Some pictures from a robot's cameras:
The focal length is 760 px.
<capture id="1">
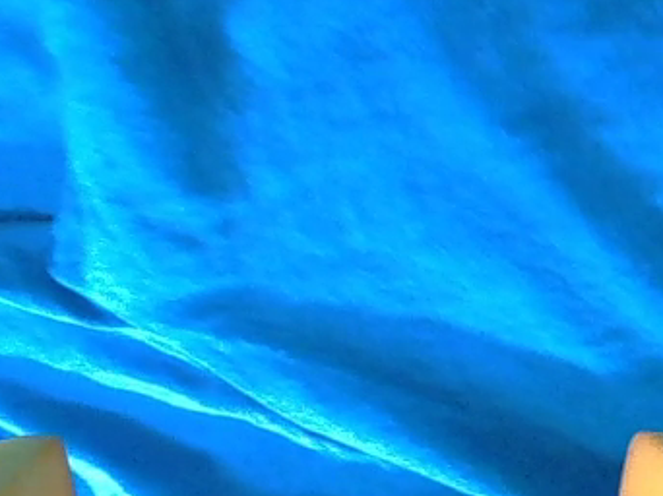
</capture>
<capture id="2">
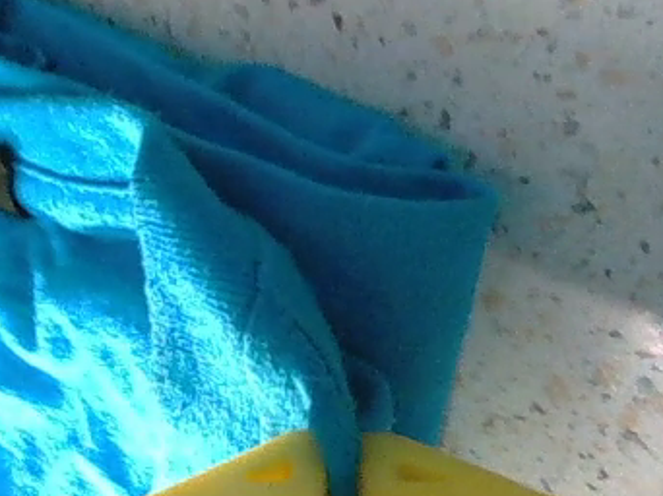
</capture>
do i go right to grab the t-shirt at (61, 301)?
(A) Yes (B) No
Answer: (B) No
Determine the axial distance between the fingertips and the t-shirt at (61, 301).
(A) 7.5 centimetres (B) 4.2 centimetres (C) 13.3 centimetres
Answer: (B) 4.2 centimetres
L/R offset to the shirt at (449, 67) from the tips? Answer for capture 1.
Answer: right by 1.8 centimetres
